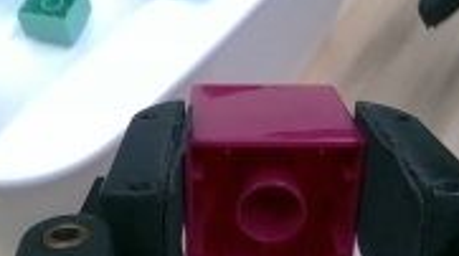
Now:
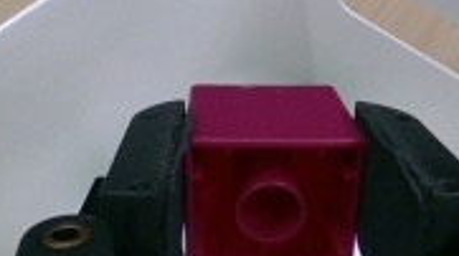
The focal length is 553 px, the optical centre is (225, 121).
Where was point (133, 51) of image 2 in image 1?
out of view
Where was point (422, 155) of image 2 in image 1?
on the gripper
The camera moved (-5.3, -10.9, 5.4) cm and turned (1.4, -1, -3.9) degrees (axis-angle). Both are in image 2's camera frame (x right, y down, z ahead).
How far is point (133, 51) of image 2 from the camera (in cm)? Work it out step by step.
Match in image 1: out of view, so can't triangulate
Estimated depth ≈ 23.8 cm
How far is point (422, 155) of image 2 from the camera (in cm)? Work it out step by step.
Match in image 1: it moves with the camera, so can't triangulate
Estimated depth ≈ 8.3 cm
